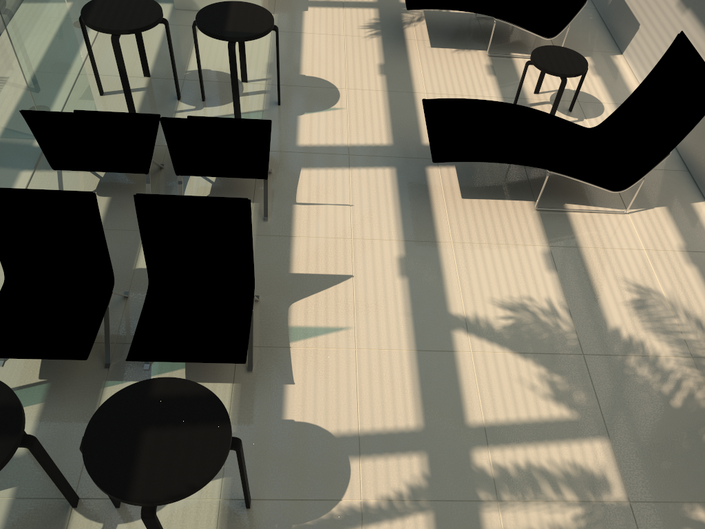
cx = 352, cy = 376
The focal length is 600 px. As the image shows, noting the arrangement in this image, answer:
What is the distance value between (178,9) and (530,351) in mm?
5817

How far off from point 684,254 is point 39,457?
16.4ft

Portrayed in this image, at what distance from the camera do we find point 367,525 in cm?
346

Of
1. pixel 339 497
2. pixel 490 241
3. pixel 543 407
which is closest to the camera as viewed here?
pixel 339 497

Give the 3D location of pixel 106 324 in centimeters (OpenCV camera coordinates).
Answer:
(-161, -34, 393)

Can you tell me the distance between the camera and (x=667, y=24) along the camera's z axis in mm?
6356

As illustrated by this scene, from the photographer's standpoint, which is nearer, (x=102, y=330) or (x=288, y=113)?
(x=102, y=330)

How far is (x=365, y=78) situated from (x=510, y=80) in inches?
62.6

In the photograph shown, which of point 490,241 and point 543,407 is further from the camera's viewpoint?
point 490,241

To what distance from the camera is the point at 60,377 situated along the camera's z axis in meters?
3.89

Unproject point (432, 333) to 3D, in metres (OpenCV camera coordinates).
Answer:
(0.58, -0.31, 4.34)

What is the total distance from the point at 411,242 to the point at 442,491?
2185mm

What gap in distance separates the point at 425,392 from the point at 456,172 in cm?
248

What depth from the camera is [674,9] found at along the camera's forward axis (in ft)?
20.6

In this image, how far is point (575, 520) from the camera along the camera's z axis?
3.56 meters

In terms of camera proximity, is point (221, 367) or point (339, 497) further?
point (221, 367)

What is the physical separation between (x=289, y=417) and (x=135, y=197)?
64.9 inches

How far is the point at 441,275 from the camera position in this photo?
469 centimetres

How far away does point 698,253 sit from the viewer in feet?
16.6

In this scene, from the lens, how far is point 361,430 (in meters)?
3.82

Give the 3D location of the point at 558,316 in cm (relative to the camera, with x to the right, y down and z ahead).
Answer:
(155, -45, 452)

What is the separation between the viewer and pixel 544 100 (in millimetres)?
6323

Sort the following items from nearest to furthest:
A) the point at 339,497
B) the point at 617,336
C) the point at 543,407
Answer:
the point at 339,497, the point at 543,407, the point at 617,336
